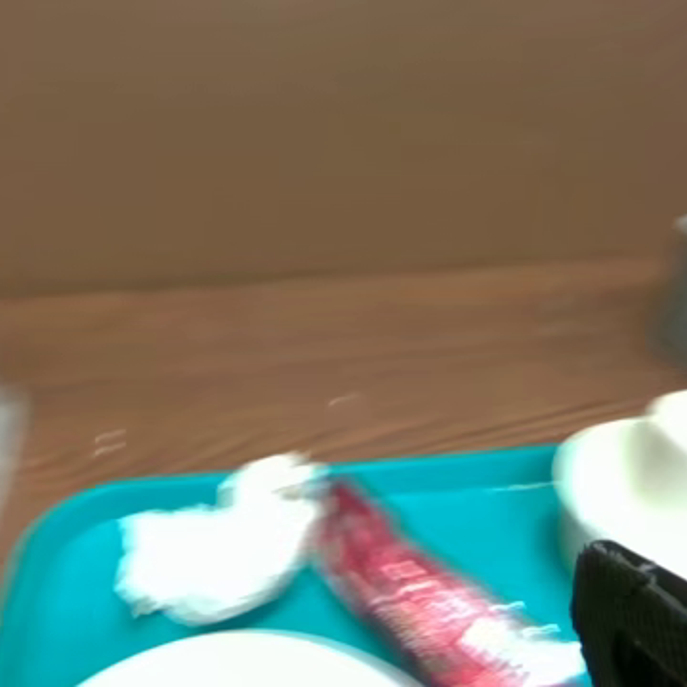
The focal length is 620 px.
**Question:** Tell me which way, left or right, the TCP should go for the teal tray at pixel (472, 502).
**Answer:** right

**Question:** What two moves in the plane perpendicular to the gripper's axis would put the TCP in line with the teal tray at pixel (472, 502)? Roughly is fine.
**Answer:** right: 11 centimeters and down: 16 centimeters

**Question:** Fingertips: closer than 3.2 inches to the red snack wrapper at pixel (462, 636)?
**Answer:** no

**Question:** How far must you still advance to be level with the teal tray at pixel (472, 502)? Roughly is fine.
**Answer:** 20 centimeters

